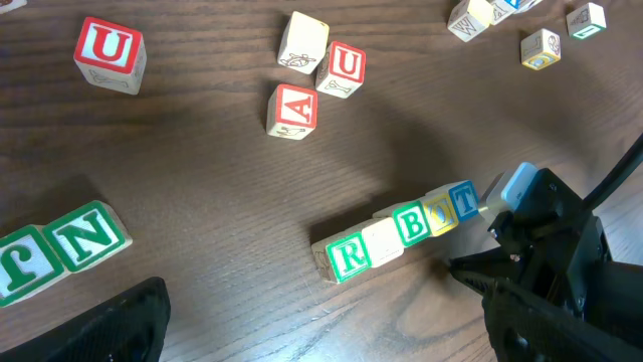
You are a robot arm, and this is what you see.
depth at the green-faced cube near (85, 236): 173 mm.
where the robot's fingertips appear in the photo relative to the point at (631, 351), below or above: Above.
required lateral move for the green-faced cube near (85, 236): Left.
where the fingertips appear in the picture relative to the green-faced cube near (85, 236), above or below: Below.
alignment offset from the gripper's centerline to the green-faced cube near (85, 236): Left: 127 mm / down: 31 mm.
